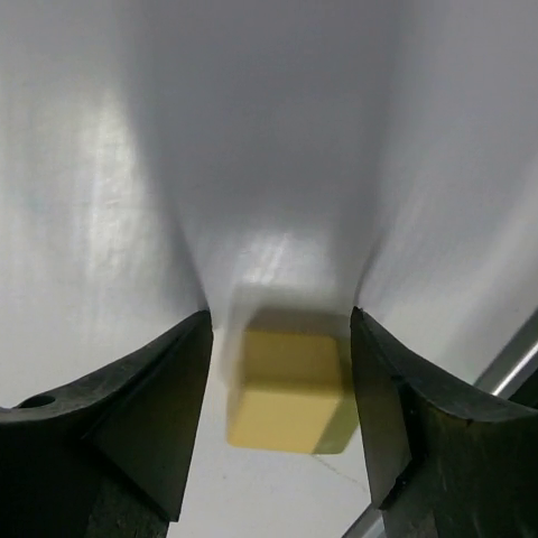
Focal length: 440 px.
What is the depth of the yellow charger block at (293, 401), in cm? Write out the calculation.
Real size ≈ 4.0 cm
Endpoints: (290, 451), (298, 334)
Size in the image = √((298 − 290)² + (451 − 334)²) = 117 px
Depth = focal length × real size / size in the image = 440 × 4.0 / 117 = 15.0 cm
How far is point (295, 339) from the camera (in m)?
0.154
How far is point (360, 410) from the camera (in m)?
0.126
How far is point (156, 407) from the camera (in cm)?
9.2
